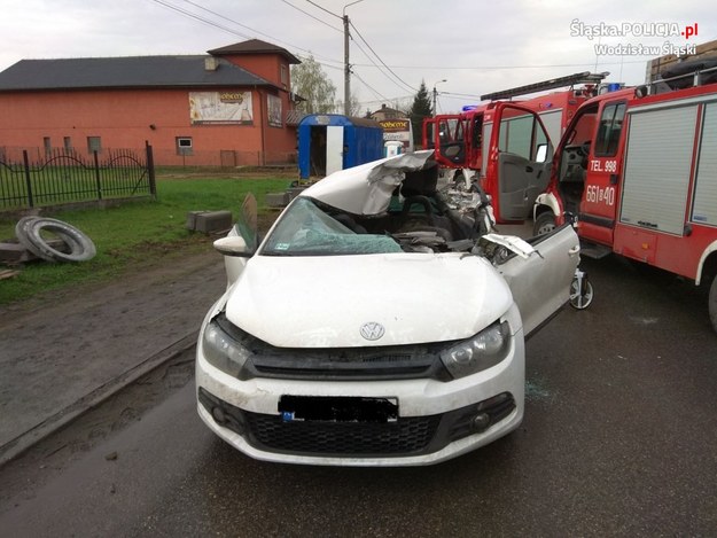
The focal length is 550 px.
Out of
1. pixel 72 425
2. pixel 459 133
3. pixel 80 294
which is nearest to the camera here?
pixel 72 425

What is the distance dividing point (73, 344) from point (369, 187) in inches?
118

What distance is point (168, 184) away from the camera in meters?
22.4

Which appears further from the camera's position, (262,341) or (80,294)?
(80,294)

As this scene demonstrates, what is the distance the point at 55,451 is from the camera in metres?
3.33

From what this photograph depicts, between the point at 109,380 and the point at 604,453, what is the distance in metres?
3.47

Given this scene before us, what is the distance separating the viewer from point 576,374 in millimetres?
4262

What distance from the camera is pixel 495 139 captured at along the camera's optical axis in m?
9.34

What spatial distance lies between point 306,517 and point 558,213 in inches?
250

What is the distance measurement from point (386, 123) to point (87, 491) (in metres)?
36.3

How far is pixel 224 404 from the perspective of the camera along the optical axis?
106 inches

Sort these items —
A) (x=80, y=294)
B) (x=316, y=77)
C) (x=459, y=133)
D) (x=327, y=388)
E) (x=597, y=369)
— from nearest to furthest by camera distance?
(x=327, y=388) < (x=597, y=369) < (x=80, y=294) < (x=459, y=133) < (x=316, y=77)

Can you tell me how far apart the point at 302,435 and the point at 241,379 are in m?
0.40

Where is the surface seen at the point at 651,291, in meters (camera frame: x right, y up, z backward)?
(3.58, -0.28, -6.72)

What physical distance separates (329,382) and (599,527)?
4.57 ft

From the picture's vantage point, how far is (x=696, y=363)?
4.46 meters

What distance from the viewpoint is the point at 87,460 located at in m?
3.21

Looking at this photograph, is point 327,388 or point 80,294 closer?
point 327,388

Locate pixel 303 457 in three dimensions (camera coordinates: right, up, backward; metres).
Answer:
(-0.26, -0.89, -2.60)

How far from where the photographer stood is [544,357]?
461cm

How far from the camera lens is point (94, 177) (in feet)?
42.4

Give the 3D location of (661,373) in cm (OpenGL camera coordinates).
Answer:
(235, -81, -427)

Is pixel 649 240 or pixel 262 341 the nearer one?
pixel 262 341
